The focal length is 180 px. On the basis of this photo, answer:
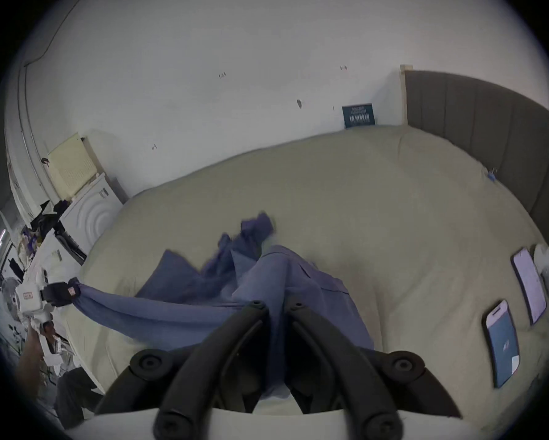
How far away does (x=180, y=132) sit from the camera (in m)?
0.892

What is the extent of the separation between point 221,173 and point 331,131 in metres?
0.626

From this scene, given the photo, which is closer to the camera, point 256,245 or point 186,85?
point 256,245

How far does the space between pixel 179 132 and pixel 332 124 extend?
0.901 metres

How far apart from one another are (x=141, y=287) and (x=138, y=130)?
1100 millimetres

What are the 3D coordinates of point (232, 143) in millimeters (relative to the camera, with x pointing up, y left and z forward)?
(439, 247, 937)

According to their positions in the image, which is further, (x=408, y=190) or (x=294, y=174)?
(x=294, y=174)

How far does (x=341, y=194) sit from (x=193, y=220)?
1.471 ft

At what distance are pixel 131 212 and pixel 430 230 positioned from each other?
1385 mm

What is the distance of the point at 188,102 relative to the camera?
30.39 inches

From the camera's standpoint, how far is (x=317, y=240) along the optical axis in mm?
327

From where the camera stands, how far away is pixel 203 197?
641 mm

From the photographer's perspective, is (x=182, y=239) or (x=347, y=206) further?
(x=182, y=239)

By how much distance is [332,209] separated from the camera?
37.8 centimetres

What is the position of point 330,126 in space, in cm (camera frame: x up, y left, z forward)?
(51.1, -30.4, 83.8)

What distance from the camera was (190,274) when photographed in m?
0.353

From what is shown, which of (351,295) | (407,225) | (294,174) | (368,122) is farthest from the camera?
(368,122)

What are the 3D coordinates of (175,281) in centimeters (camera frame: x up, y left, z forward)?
(-14.3, 23.1, 35.0)

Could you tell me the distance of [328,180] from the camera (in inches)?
18.42

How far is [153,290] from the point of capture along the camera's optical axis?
34.1 centimetres

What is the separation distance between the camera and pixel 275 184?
0.536 metres

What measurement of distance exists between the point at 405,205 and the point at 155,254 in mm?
688

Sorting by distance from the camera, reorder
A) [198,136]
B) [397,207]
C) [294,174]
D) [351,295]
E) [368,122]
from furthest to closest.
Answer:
[198,136] > [368,122] > [294,174] > [397,207] > [351,295]
